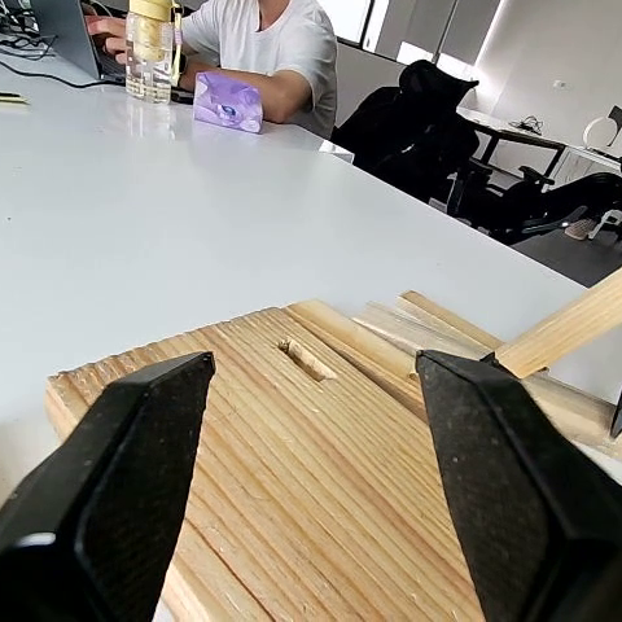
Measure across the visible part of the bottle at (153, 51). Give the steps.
Actual span ≈ 7.3 cm
Endpoints: (127, 51), (172, 51)
Apparent span = 172 − 127 = 45 px
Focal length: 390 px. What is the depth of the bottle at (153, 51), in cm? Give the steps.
Distance = focal length × actual span ÷ apparent span = 390 × 7.3 ÷ 45 = 63.3 cm
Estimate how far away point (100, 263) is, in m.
0.286
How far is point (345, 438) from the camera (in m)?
0.185
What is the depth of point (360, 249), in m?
0.437
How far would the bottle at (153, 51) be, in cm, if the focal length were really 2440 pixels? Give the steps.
Distance = focal length × actual span ÷ apparent span = 2440 × 7.3 ÷ 45 = 395.8 cm
